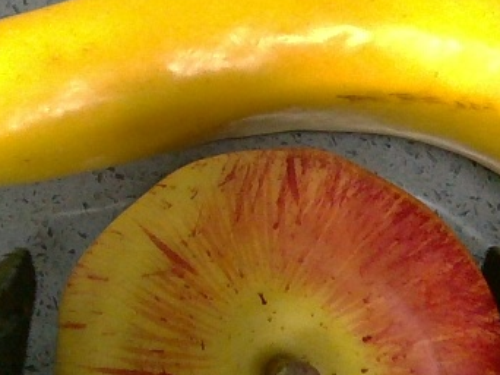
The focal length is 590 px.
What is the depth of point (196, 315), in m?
0.075
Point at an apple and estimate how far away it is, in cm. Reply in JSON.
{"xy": [278, 317], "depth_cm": 7.7}
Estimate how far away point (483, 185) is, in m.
0.143
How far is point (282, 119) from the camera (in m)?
0.129
